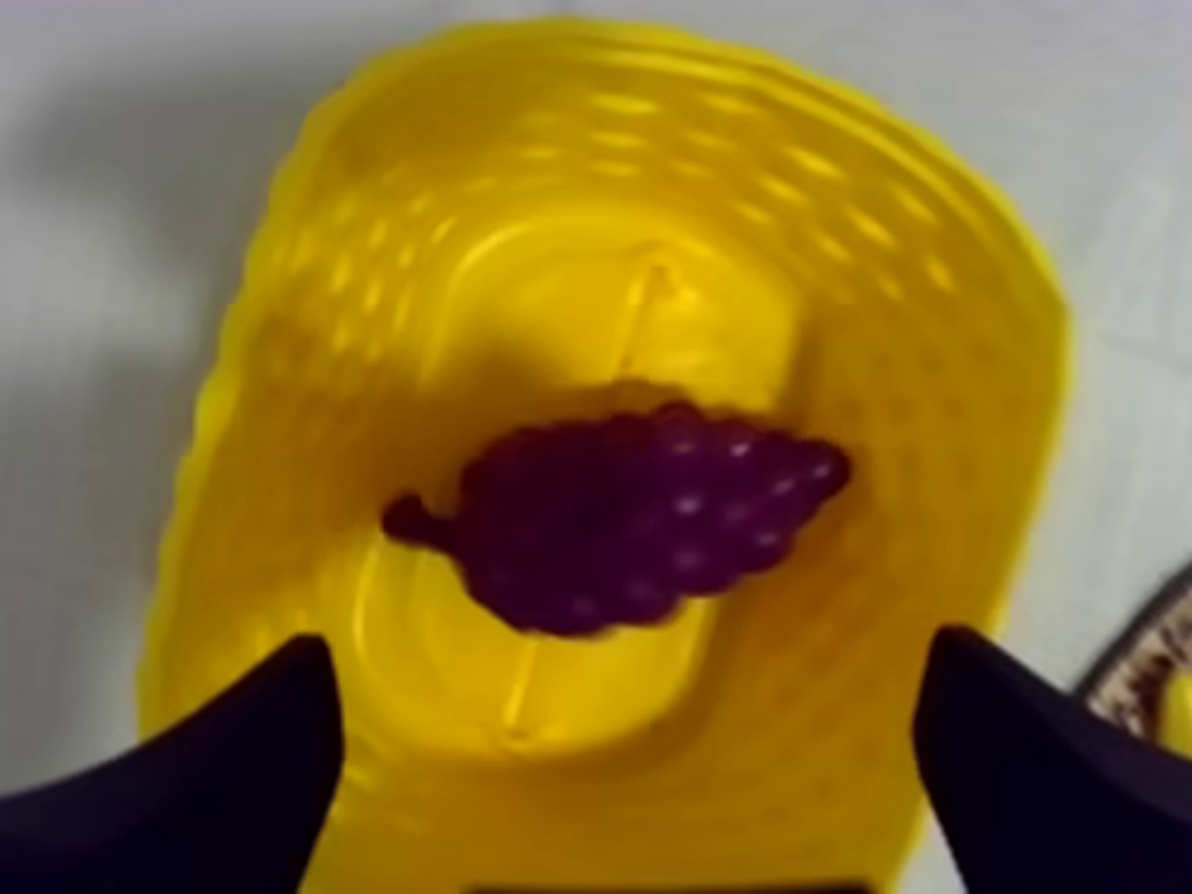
Report the longest visible dimension of the grapes located at <622, 517>. No need to be exact. Tell me briefly.
=> Around 13 cm long.
Would you mind estimating how wide the grapes located at <622, 517> is? No need to be exact. Tell me briefly.
=> Maybe 6 cm.
Quick check: how far is the grapes located at <622, 517> from the basket located at <976, 310>? No need to be exact. Tell me briefly.
=> About 11 cm apart.
